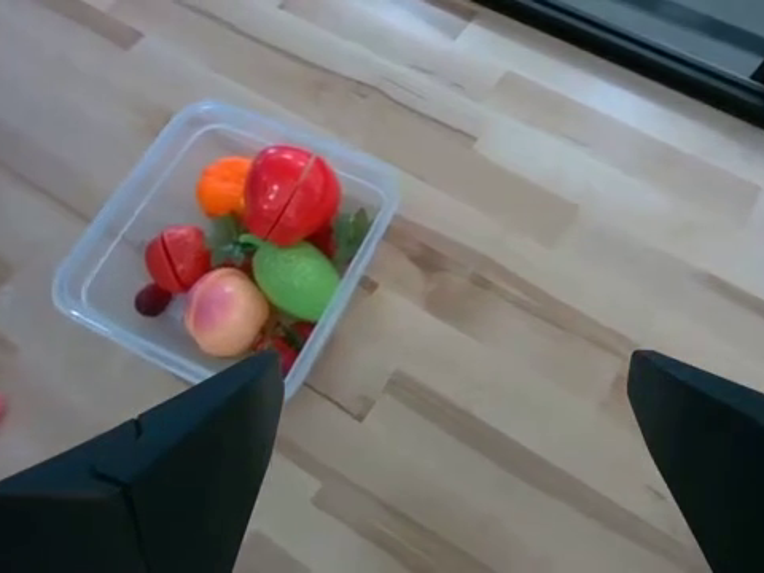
After turning the picture upside down, would the produce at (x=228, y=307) end up nearer the top edge than the red fruit at (x=292, y=185)?
Answer: yes
Would the NumPy slice img[:, img.shape[1] // 2:] include the produce?
Answer: no
Tearing strips off a print of this image starting at its top, which of the produce or the red fruit at (x=292, y=185) is torn away first?
Answer: the red fruit
